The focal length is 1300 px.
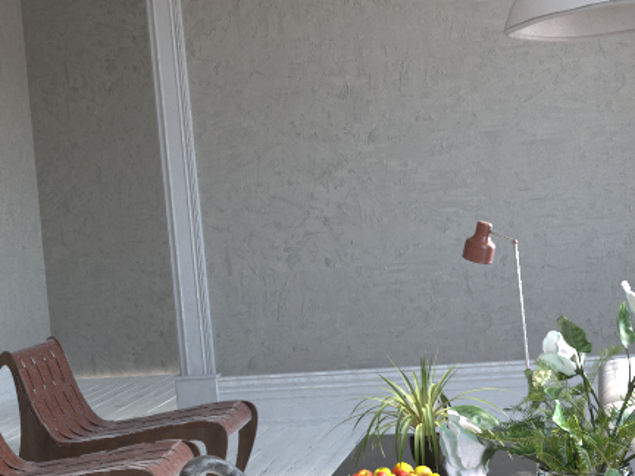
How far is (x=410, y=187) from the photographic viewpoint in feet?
22.9

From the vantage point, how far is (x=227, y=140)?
282 inches

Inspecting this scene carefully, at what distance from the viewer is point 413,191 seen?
6.97m

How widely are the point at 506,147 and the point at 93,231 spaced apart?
13.3ft

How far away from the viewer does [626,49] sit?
22.0ft

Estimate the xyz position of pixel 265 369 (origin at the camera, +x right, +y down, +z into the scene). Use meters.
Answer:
(-0.29, 0.72, 7.20)

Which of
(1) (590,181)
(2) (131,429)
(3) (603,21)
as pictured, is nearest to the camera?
(3) (603,21)

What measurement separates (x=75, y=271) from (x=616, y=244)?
460 centimetres

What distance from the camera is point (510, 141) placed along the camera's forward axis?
686cm

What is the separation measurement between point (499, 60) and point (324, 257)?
1.40 m

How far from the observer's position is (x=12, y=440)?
7474 mm

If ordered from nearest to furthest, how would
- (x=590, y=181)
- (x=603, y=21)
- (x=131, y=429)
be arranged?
1. (x=603, y=21)
2. (x=131, y=429)
3. (x=590, y=181)

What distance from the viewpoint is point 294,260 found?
281 inches

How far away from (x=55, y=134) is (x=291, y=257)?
344 cm

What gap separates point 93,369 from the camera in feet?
32.5

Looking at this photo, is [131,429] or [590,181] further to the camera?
[590,181]

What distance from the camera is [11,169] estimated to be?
9.50 metres

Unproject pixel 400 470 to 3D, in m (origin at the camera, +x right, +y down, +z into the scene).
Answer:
(0.26, 0.75, 4.27)

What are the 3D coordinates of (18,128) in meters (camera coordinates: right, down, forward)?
(-2.26, -0.83, 9.68)

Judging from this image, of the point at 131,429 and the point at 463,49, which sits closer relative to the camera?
the point at 131,429

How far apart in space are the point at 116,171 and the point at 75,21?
120 centimetres

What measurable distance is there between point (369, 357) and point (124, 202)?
3347mm
